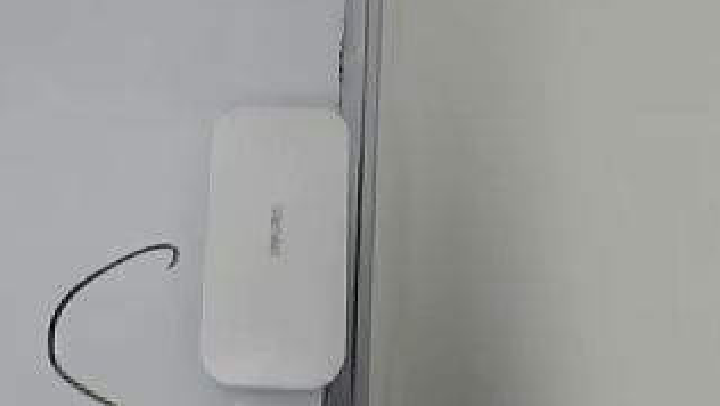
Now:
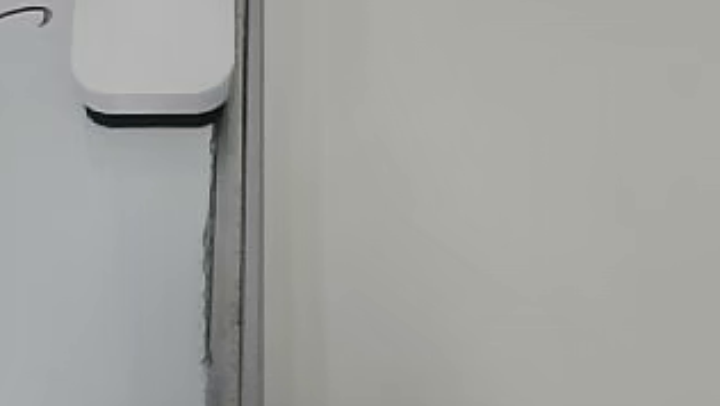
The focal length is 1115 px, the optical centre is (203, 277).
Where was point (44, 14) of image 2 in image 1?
[173, 254]
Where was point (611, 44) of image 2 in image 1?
[698, 293]
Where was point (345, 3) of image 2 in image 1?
[448, 236]
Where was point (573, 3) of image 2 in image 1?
[666, 241]
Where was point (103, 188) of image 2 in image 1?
out of view
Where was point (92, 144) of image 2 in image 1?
out of view
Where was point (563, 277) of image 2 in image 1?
out of view
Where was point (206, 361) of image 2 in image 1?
out of view
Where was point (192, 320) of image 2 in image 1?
out of view
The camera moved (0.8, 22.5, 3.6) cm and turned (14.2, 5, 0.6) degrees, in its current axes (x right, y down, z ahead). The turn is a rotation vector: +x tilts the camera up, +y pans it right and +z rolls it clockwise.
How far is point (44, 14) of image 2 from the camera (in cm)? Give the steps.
Same point in image 1: (173, 254)
Lens distortion: small
Without the rotation = (173, 254) rotated by (-14.2, -5, -0.6) degrees = (74, 537)
Shift in y = 537 - 14 = 523 px
Pixels from centre = 537 - 277 = 260 px
Depth = (focal length × move down - pixels from centre × move ahead) / shift = (1115 × 22.5 - 260 × 3.6) / 523 = (25087.5 - 936) / 523 = 24151.5 / 523 = 46.2 cm
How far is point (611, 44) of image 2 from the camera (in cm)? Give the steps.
Same point in image 1: (698, 293)
Lens distortion: small
Without the rotation = (698, 293) rotated by (-14.2, -5, -0.6) degrees = (601, 566)
Shift in y = 566 - 44 = 522 px
Pixels from centre = 566 - 277 = 289 px
Depth = (focal length × move down - pixels from centre × move ahead) / shift = (1115 × 22.5 - 289 × 3.6) / 522 = (25087.5 - 1040.4) / 522 = 24047.1 / 522 = 46.1 cm
